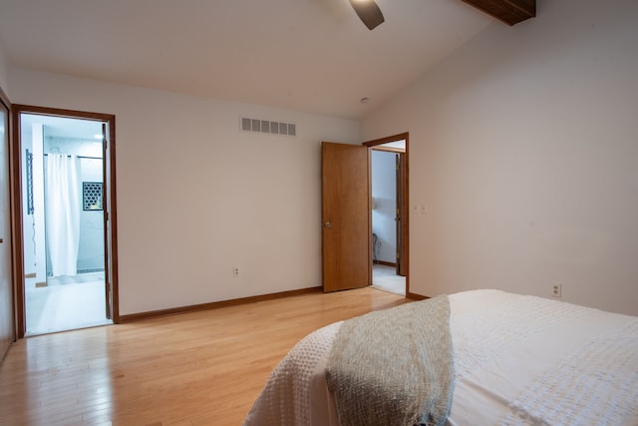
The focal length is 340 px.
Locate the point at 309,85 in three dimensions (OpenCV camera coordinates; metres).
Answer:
(-0.11, -1.45, 3.88)

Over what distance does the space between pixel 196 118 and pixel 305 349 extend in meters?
3.24

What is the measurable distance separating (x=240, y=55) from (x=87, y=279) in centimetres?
493

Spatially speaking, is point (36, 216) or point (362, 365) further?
point (36, 216)

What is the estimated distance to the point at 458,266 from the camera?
11.8 feet

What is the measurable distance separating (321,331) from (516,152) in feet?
8.93

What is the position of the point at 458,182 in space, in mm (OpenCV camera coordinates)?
(1466, -326, 3588)

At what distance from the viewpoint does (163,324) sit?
3332 millimetres

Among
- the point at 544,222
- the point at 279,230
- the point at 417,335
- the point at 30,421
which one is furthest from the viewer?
the point at 279,230

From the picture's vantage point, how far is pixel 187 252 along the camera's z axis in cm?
371

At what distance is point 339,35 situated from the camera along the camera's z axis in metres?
3.16

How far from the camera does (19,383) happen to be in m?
2.23

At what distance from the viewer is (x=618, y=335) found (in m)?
1.24

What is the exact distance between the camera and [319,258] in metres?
4.65

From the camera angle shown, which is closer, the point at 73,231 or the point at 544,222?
the point at 544,222

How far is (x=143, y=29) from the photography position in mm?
2725

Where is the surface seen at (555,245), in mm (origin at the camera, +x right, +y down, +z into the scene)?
(1986, 276, 2855)

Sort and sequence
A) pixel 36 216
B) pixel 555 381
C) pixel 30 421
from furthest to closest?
1. pixel 36 216
2. pixel 30 421
3. pixel 555 381

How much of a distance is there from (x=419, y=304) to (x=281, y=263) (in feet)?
9.49

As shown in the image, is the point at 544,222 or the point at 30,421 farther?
the point at 544,222

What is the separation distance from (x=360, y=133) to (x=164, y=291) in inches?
129

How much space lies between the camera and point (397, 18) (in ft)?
9.86

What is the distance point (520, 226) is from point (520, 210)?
0.15 meters
